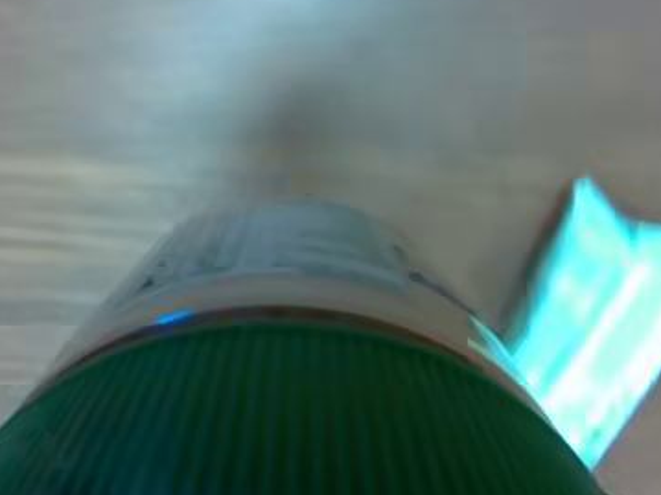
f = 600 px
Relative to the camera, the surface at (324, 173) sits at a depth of 0.28 m.
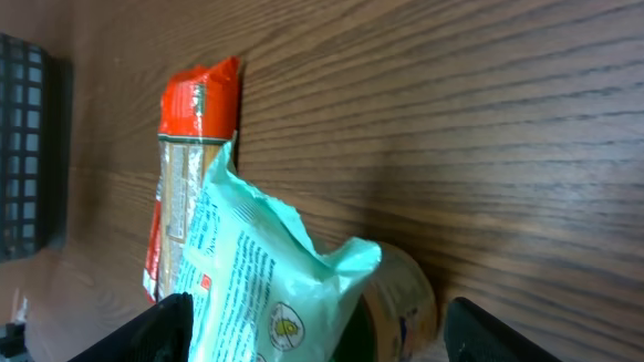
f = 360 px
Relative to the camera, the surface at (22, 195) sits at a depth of 0.55 m.
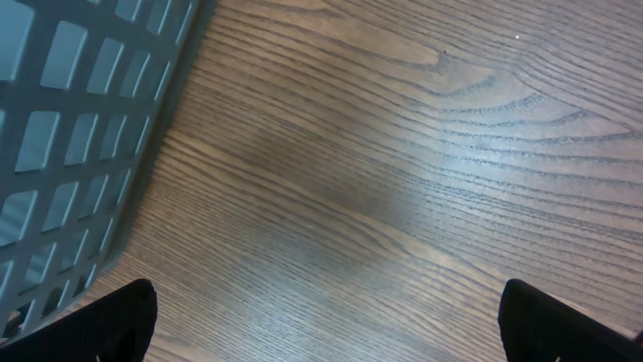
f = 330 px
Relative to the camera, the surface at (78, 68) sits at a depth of 0.14 m.
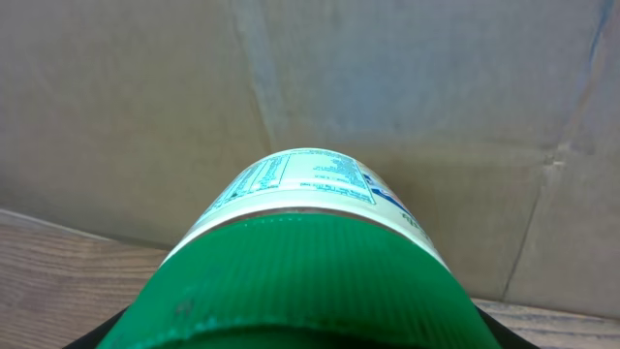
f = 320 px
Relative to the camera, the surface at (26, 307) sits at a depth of 0.28 m.
